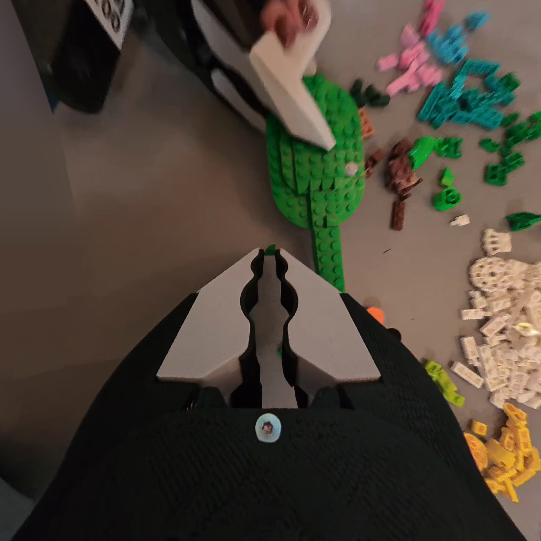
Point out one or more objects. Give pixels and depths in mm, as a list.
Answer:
- grey worktop (146,175): 178 mm

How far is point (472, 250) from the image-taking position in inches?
7.57

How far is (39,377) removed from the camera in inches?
6.19

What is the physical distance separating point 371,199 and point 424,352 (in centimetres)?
13.1

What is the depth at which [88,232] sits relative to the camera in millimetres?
170

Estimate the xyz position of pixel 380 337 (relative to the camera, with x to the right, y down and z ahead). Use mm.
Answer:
(37, 23, 76)

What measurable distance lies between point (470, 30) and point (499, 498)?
40.2 cm

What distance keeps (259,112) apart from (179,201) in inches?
3.39

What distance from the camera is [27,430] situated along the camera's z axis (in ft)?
0.502

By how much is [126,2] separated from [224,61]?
0.276 ft

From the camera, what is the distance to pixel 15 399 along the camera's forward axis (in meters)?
0.154

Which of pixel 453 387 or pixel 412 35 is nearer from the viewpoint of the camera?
pixel 453 387

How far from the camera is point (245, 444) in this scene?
0.155ft

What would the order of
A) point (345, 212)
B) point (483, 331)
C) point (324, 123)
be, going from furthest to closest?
1. point (483, 331)
2. point (345, 212)
3. point (324, 123)

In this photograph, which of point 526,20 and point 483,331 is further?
point 526,20

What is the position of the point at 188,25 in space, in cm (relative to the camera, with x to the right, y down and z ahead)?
(-4.9, -14.7, 13.6)

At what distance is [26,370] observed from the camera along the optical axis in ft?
0.515

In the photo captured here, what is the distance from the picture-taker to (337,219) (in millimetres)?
158
